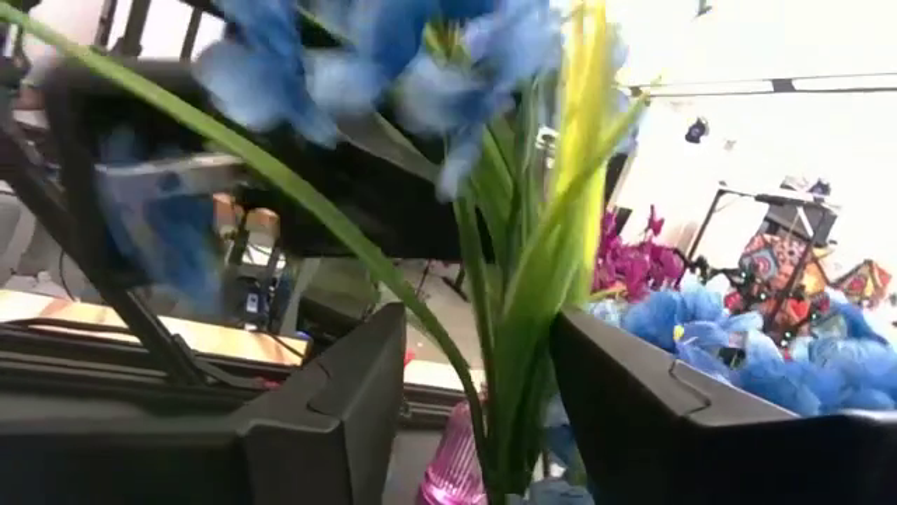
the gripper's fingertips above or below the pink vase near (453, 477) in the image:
above
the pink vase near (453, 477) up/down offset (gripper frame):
down: 0.316 metres
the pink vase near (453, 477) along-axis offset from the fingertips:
0.245 metres
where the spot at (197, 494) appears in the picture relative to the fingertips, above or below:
below
